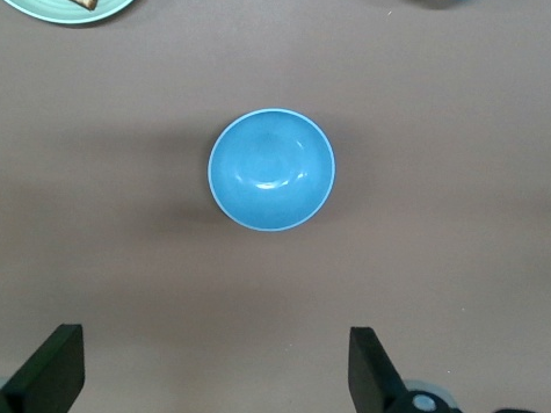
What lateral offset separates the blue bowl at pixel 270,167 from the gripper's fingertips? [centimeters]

The lateral shift required before the jaws line up with the blue bowl at pixel 270,167 is 3.7 centimeters to the right.

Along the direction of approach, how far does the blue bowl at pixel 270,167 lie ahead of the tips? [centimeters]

Counting only the direction the gripper points, the blue bowl at pixel 270,167 is ahead of the jaw tips by 36.0 centimeters.

